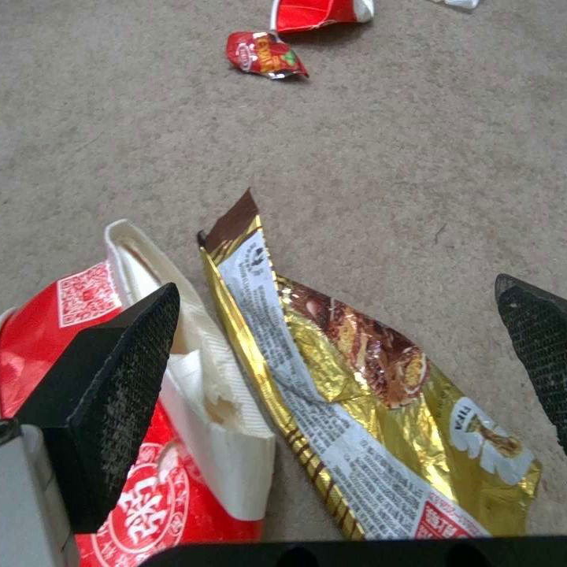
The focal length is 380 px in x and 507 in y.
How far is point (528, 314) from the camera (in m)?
0.108
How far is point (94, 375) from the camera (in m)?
0.080
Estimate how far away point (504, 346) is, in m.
0.226
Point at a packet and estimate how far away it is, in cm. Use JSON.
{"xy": [261, 53], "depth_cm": 32.7}
